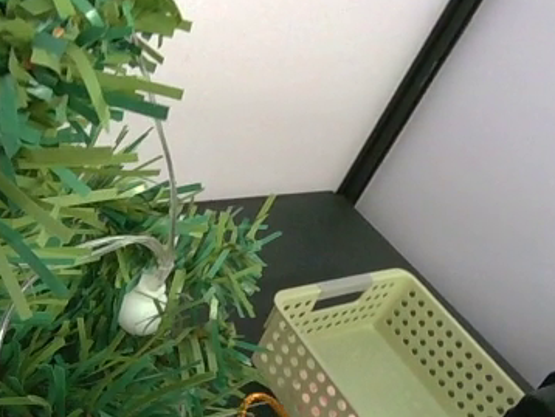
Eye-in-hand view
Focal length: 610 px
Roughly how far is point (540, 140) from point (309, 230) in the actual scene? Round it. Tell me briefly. About 32 centimetres, straight-line.
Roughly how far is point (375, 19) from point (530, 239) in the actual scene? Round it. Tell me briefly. About 35 centimetres, straight-line.
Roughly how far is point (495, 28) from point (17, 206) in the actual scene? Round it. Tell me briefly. About 85 centimetres, straight-line.
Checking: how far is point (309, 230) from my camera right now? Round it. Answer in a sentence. It's roughly 85 centimetres from the lens.
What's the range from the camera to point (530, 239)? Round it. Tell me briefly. 82 centimetres from the camera.
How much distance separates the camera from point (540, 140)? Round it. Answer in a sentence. The camera is 81 centimetres from point (540, 140).
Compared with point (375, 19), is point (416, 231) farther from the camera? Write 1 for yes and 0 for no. 1
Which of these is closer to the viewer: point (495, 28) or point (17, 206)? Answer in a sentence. I'd say point (17, 206).
